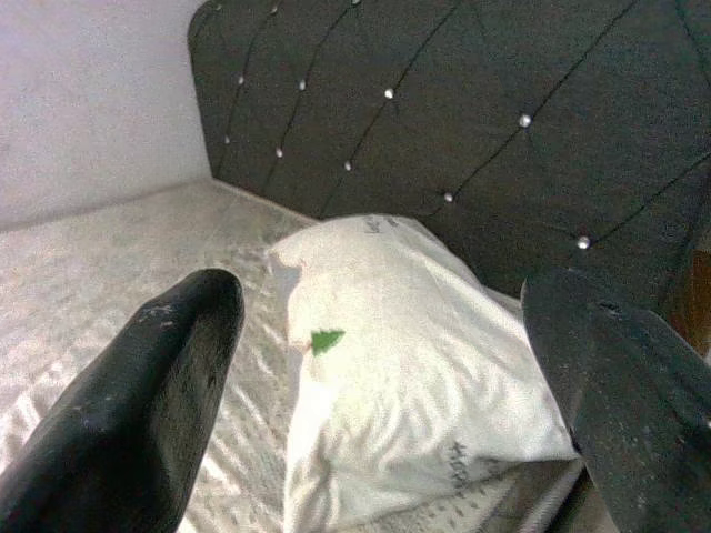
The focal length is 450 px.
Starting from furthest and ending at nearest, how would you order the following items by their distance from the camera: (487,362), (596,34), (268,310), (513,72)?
(268,310), (513,72), (596,34), (487,362)

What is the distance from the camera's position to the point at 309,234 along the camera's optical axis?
84.5 centimetres

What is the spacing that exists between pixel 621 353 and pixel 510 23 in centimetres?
76.0

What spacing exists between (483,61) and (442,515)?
0.674 metres

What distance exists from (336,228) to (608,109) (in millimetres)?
464

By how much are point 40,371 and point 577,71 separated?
953mm

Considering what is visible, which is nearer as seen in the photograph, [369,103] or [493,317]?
[493,317]

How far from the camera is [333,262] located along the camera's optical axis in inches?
27.90

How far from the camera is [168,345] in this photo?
6.8 cm

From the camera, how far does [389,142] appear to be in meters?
0.936

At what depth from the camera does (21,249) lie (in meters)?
1.097

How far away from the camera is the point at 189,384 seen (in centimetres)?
7.3

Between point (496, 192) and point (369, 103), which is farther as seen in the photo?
point (369, 103)

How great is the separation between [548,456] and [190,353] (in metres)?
0.509

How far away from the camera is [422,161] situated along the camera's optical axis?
0.896m

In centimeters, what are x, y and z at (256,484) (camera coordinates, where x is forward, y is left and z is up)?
(54.8, 12.5, -26.5)

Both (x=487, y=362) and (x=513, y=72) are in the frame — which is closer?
(x=487, y=362)

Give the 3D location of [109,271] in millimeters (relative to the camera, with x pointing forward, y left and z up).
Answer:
(996, 553, -9)

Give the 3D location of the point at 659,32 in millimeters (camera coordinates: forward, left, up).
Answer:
(572, -386, 302)

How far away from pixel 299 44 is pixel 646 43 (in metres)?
0.701

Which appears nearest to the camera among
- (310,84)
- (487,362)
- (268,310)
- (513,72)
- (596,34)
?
(487,362)

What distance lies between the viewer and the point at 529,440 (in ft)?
1.590

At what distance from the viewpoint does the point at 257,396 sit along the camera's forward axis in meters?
0.673
